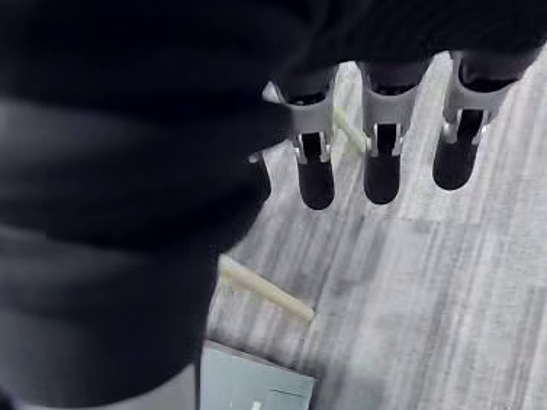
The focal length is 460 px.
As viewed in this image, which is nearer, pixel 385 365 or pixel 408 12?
pixel 408 12

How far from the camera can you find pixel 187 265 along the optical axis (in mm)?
63

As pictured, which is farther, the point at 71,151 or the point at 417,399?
the point at 417,399

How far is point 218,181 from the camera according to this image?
0.062 metres

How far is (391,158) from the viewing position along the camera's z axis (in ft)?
0.576

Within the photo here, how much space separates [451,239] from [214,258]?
723mm

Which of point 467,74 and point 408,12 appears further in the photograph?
point 467,74

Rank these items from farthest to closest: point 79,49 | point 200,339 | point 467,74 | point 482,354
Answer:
point 482,354 → point 467,74 → point 200,339 → point 79,49

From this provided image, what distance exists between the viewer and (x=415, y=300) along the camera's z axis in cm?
70.2

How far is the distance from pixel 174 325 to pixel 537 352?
0.646 metres

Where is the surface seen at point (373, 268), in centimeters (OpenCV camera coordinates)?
(17.4, 11.1, 77.8)

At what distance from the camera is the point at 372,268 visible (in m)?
0.780

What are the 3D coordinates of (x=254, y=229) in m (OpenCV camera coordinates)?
(-0.041, 0.056, 1.025)

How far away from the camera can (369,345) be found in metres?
0.707

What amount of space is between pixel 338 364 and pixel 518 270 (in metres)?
0.311

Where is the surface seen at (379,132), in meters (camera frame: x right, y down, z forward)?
(0.037, -0.025, 0.163)

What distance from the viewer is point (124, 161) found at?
53mm

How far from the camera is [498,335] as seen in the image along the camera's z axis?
60.6cm

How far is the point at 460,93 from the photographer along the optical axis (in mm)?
133

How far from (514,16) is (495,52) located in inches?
0.46

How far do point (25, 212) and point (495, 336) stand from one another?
0.675m

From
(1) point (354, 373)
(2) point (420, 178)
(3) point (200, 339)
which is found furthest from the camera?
(2) point (420, 178)

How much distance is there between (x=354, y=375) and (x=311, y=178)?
59.4cm
